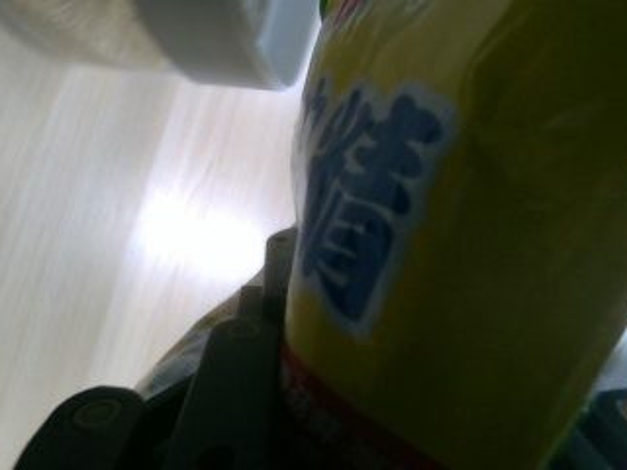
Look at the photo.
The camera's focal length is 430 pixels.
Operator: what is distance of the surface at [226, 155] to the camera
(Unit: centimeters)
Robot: 36.8 centimeters
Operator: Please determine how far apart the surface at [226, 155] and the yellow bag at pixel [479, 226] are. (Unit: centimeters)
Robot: 33.6 centimeters
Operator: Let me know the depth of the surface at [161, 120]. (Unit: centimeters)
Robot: 26.7 centimeters
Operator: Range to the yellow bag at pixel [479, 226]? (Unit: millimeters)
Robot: 53 millimeters
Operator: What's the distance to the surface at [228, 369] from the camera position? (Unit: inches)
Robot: 2.8 inches
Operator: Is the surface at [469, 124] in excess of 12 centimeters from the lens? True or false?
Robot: false
